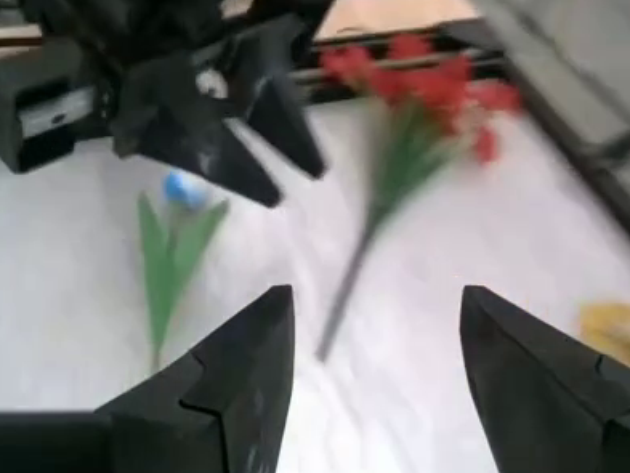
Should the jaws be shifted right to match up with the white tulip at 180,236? No.
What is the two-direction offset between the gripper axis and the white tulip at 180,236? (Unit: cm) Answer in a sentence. To center the white tulip at 180,236 on the tool axis, the gripper moves 11.2 cm to the left and 7.5 cm down.
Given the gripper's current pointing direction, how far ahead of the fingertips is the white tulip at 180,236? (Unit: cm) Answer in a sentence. Along where the gripper points, the separation between its tips and the white tulip at 180,236 is 22.5 cm.
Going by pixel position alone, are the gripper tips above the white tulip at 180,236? No.
